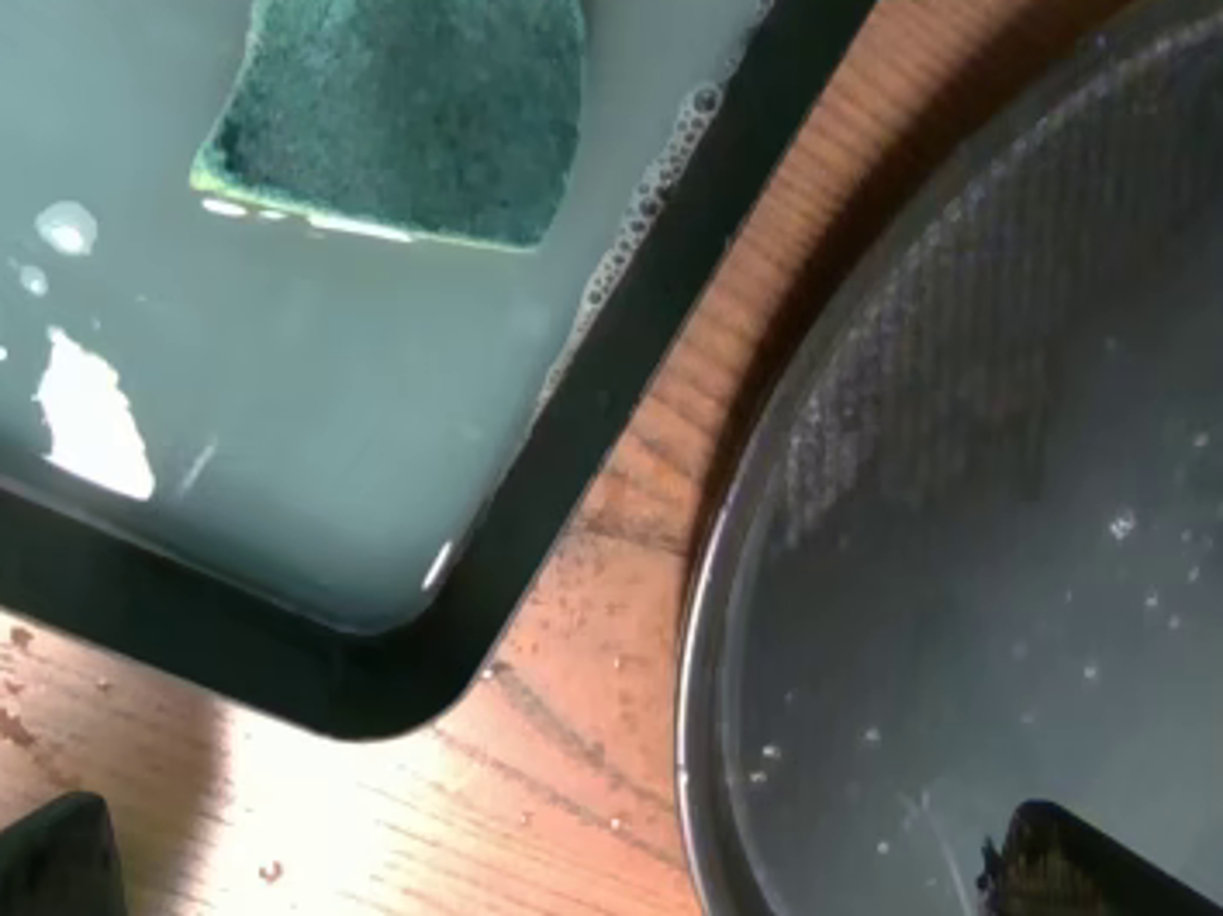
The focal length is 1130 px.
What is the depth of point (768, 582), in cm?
27.2
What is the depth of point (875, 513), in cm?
26.9
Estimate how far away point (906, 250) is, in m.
0.248
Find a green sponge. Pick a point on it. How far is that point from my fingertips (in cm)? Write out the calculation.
Where the fingertips would meet: at (547, 862), depth: about 9.5 cm
Green sponge: at (395, 29), depth: about 19.5 cm
Forward = object depth - fingertip depth = 19.5 - 9.5 = 10.0 cm
Right of the fingertips: about -2.8 cm
Down from the fingertips: about -11.0 cm
Straight-line distance = sqrt(forward^2 + right^2 + down^2) = sqrt(10.0^2 + (-2.8)^2 + (-11.0)^2) = 15.1 cm
